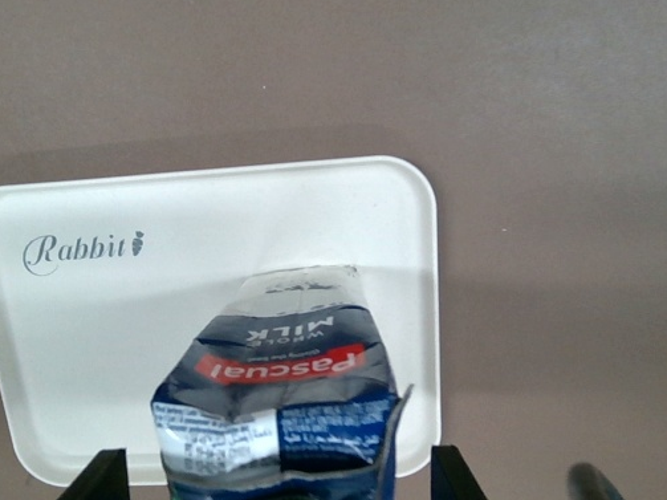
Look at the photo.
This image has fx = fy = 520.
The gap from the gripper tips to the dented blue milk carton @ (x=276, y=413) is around 35 mm.
